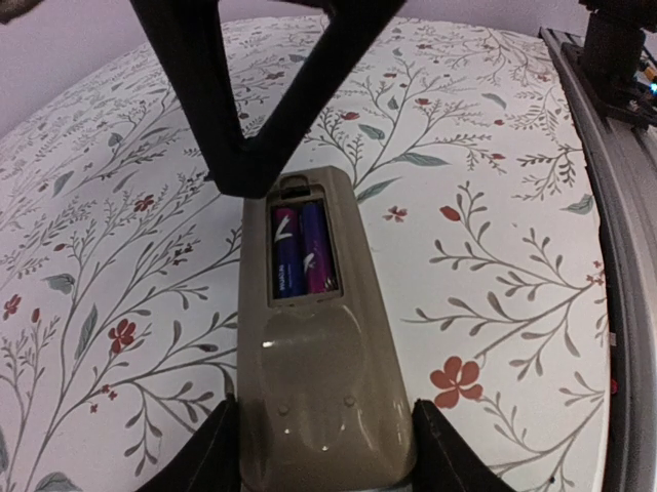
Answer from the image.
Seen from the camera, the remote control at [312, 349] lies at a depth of 3.7in.
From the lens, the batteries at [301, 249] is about 4.9in away.
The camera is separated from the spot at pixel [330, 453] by 2.9in.
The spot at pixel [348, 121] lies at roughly 8.7in from the camera.
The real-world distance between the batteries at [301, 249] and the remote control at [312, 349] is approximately 1.6in.
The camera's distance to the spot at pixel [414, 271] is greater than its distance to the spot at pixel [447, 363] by 1.1in.
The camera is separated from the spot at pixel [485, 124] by 8.1in.
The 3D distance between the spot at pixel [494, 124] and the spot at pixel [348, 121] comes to 3.9in.
